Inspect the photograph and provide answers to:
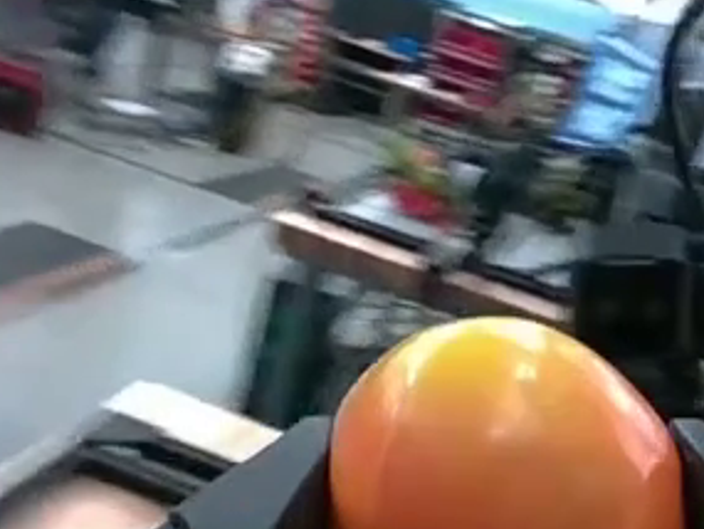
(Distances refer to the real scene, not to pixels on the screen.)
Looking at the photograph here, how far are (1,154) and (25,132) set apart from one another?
0.534m

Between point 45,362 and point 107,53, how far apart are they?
11.996ft

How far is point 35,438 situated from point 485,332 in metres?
2.337

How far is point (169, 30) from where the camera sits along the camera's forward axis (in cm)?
567.5

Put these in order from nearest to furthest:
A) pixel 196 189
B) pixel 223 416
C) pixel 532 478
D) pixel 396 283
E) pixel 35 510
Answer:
pixel 532 478
pixel 35 510
pixel 223 416
pixel 396 283
pixel 196 189

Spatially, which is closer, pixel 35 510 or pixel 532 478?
pixel 532 478

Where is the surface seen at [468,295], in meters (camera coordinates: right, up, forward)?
(0.237, -0.063, 1.600)

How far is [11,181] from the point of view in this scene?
13.866 feet

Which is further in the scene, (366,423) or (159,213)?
(159,213)

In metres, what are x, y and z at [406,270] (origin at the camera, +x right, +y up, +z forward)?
(0.115, -0.014, 1.632)

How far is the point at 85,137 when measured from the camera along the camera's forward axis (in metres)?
5.450

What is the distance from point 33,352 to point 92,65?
3.601m

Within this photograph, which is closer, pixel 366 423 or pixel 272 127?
pixel 366 423

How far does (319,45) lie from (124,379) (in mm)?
3495

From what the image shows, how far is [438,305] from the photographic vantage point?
63.92 inches

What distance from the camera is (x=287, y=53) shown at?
18.451 feet

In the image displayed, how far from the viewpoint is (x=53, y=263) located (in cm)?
338.0

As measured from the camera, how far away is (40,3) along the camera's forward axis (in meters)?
5.683

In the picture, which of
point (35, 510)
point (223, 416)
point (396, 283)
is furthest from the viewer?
point (396, 283)

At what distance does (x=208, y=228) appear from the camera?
14.322 feet

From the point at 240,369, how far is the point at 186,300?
0.585 meters

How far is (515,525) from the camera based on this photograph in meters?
0.079

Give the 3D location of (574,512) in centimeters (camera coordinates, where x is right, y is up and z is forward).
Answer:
(2.3, -2.6, 7.9)
